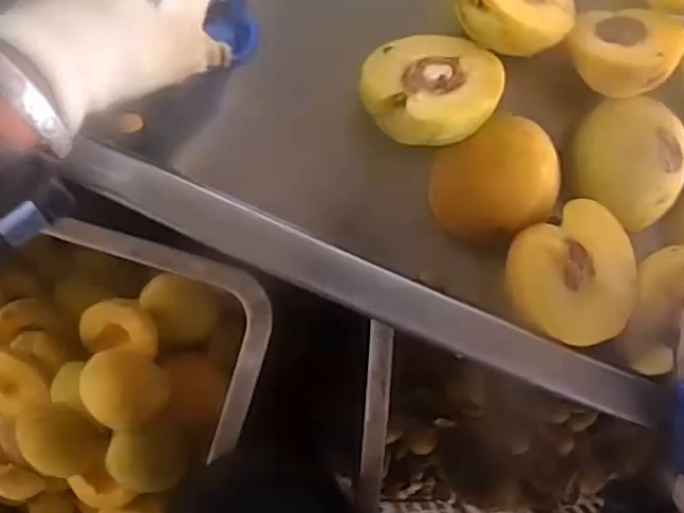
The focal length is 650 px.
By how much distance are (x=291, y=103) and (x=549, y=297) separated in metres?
0.181

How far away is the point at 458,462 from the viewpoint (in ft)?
2.086

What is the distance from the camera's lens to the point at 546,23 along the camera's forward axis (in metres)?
0.304

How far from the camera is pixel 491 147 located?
12.26 inches

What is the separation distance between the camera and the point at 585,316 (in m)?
0.305

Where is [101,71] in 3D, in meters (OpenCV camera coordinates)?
(-0.097, -0.075, 0.243)

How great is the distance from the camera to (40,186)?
0.263m

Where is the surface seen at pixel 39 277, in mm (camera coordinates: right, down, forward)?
(-281, 26, 564)

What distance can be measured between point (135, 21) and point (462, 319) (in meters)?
0.197

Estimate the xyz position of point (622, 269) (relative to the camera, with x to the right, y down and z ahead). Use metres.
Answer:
(0.142, 0.010, 0.308)

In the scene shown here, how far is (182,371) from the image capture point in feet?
1.683

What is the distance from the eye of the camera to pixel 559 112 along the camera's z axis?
0.382 metres

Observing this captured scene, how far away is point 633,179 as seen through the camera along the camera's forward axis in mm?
317

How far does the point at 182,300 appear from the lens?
1.698 feet
